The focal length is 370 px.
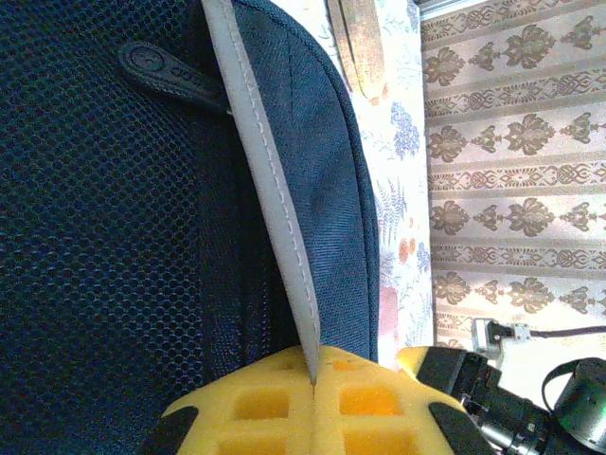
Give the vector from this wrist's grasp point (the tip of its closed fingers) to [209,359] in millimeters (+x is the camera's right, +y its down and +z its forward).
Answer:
(-30, 4, 15)

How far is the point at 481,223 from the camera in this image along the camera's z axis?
2.243 feet

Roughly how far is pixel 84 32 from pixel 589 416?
43.4 centimetres

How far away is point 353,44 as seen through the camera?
387 mm

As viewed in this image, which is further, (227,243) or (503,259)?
(503,259)

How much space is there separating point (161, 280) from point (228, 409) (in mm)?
49

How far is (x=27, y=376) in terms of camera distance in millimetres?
81

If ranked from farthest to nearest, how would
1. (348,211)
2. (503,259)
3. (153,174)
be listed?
1. (503,259)
2. (348,211)
3. (153,174)

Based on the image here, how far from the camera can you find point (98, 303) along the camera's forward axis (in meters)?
0.093

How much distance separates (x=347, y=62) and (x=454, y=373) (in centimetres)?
34.1

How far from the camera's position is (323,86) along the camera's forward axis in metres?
0.142

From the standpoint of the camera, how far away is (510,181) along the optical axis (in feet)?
2.119

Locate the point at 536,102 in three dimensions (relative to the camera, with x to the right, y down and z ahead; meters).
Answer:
(0.383, -0.208, 0.607)

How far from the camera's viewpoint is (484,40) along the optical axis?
2.090 feet

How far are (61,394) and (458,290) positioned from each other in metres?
0.739

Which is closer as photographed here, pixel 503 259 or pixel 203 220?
pixel 203 220

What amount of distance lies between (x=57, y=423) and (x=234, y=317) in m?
0.049

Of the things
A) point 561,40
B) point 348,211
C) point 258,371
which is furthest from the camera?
point 561,40

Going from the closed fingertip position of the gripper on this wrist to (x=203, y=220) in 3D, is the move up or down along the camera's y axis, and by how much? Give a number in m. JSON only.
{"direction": "up", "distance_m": 0.037}

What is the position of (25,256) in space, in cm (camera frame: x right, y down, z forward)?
(-6.4, 0.6, 8.3)

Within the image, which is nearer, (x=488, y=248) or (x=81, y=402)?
(x=81, y=402)

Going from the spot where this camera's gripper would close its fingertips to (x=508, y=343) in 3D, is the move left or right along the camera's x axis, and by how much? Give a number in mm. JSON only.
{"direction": "right", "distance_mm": 222}

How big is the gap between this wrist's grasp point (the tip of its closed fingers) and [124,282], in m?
0.053

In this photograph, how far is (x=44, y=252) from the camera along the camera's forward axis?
0.282ft

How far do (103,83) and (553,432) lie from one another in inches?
17.71

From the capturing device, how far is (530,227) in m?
0.639

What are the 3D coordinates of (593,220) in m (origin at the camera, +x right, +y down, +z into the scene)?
(0.462, -0.012, 0.588)
